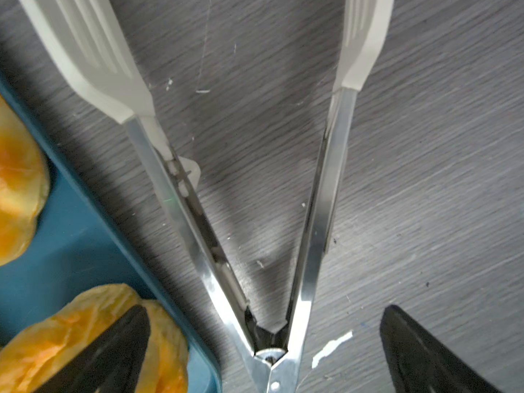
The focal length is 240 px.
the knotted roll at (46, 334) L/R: Left.
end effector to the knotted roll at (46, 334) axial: 0.006 m.
